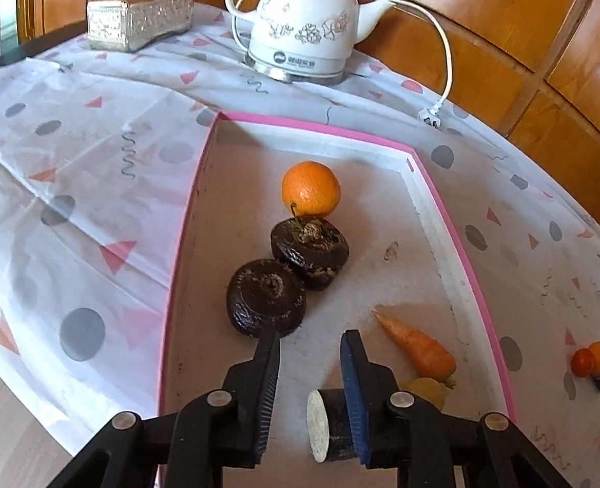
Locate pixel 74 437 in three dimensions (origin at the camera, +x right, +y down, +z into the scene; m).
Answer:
(-0.128, 0.107, 0.118)

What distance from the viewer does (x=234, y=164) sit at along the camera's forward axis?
0.25 metres

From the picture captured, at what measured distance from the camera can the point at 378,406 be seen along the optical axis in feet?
0.24

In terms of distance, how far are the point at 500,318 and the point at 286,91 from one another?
1.088 feet

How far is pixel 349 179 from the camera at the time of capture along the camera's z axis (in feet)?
0.89

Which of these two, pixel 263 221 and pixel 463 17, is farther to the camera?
pixel 463 17

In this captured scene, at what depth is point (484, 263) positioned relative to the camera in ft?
0.84

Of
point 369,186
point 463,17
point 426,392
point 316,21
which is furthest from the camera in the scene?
point 463,17

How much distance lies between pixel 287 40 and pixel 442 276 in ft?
1.11

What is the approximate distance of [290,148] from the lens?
0.903 feet

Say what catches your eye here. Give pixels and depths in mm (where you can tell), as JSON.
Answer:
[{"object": "cut dark stub", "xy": [328, 427]}, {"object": "patterned cloth", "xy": [54, 185], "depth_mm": 192}, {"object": "white kettle", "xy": [305, 26], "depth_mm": 330}, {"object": "carrot", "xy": [418, 345], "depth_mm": 168}, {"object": "pink-rimmed tray", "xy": [451, 226], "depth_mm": 226}]

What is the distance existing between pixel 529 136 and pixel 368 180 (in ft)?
1.28

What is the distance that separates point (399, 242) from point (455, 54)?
39.1cm

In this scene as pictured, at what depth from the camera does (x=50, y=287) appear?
147 mm

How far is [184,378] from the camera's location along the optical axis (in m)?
0.14

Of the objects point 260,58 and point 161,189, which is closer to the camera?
point 161,189

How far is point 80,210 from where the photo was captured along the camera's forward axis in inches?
7.29

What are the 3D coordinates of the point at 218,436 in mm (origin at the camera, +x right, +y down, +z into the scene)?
(-21, 47, 66)
